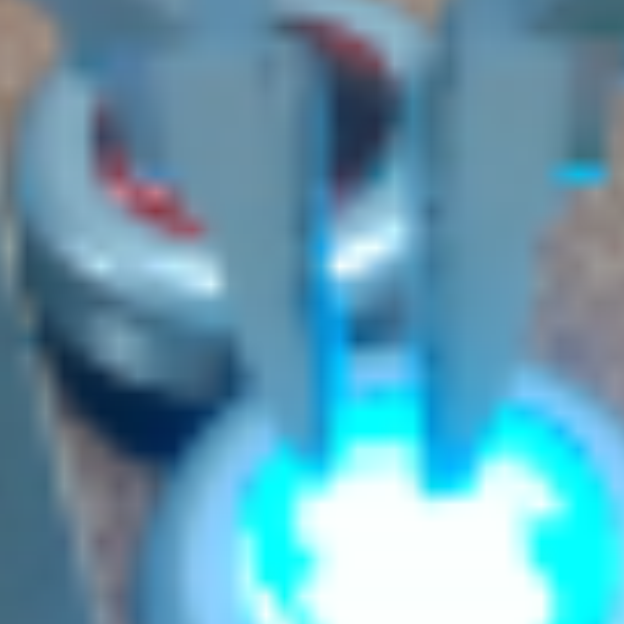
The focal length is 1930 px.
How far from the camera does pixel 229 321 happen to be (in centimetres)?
25.7

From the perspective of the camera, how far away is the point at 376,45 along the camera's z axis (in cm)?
27.8

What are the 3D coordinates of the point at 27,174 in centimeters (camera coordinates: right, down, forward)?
(-3.9, -1.9, 27.0)

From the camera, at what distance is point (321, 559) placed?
21.8cm

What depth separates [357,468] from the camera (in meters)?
0.225

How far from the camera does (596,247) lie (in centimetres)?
30.3

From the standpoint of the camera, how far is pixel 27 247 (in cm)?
27.3

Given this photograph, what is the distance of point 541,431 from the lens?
9.09 inches

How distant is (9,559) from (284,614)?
1475mm

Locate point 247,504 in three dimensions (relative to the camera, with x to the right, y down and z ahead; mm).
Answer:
(-7, 22, 223)

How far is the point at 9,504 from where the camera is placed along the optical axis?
1.600 metres

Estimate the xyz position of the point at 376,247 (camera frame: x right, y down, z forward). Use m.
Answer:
(0.009, -0.009, 0.258)

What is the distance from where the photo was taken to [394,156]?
26.5 centimetres
